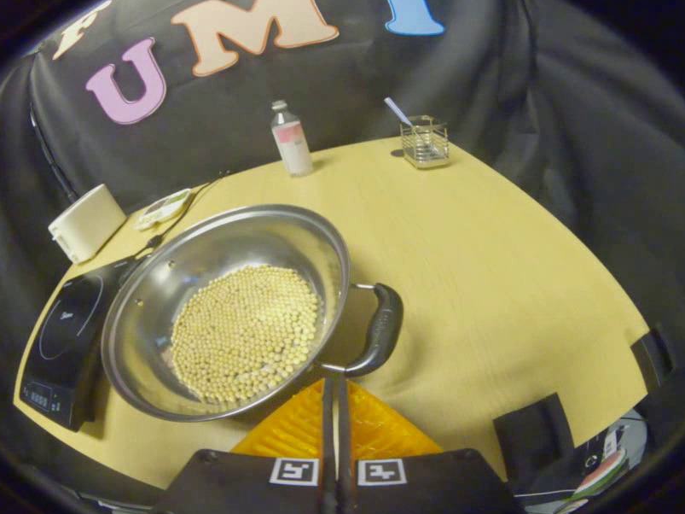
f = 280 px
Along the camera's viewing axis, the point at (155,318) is 27cm out.
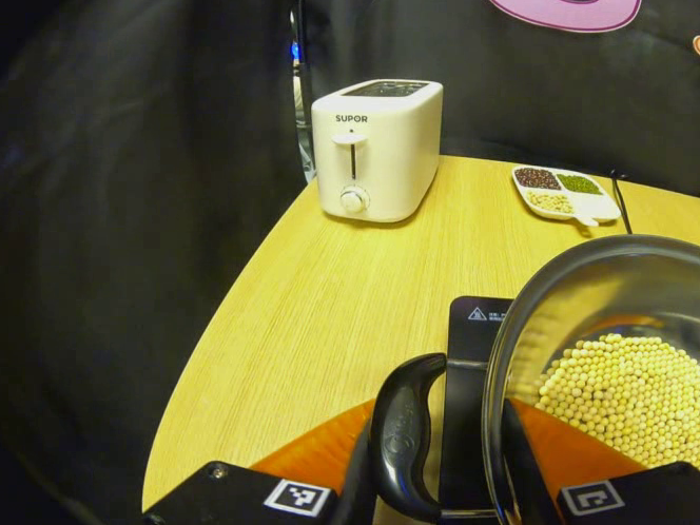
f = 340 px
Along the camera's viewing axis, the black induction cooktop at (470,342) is 20cm out.
